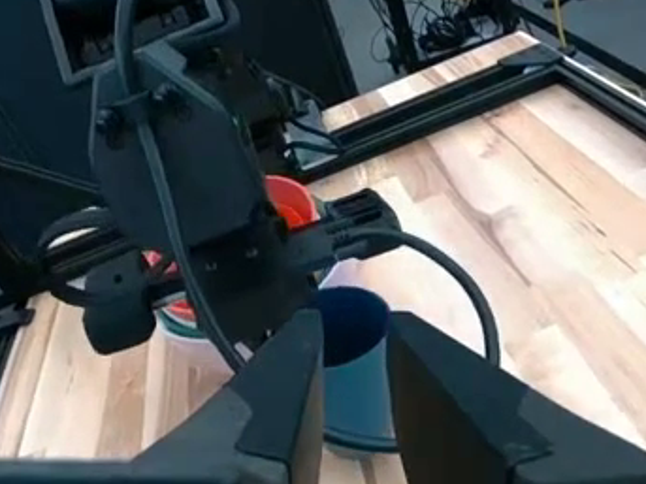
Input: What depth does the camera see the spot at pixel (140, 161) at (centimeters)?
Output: 23.0 cm.
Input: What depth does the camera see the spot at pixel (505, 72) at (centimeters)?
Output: 78.8 cm.
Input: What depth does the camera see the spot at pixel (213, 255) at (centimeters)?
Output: 28.1 cm.
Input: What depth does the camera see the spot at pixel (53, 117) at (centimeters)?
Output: 150.2 cm.
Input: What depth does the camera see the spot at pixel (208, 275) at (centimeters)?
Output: 28.4 cm.
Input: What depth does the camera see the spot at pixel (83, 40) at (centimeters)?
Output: 27.8 cm.
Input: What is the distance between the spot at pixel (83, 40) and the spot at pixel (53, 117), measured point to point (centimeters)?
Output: 136.8 cm.
